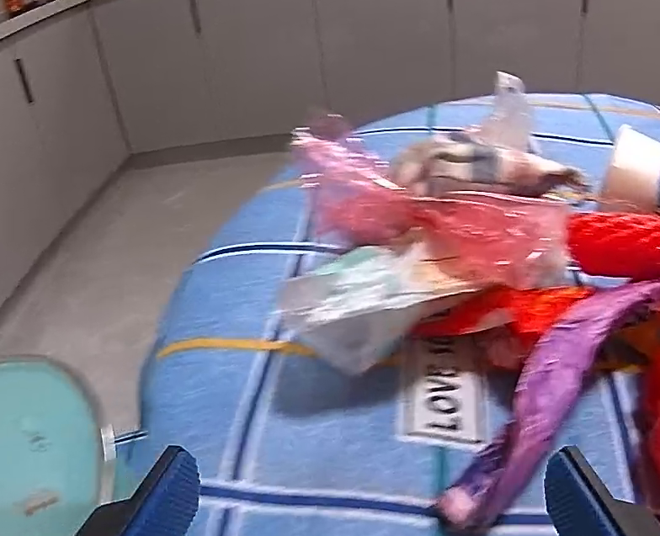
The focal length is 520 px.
**Question:** What depth would a depth sensor at the camera report for point (x=61, y=145)? Round it. Tell me briefly.
**Answer:** I'd say 1.5 m.

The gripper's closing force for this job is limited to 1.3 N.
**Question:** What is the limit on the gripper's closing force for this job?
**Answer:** The closing force is limited to 1.3 N.

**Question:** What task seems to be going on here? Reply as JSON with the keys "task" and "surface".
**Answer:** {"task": "possibly clearing crumpled bags and wrappers", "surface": "table with a blue checked cloth"}

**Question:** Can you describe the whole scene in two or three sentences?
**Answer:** A table covered with a blue checked cloth holds a jumble of crumpled plastic bags and wrappers in pink, red, clear and purple. The tips of a gripper show at the bottom edge, and part of a pale teal object is at the lower left. Plain grey cabinets line the room behind the table.

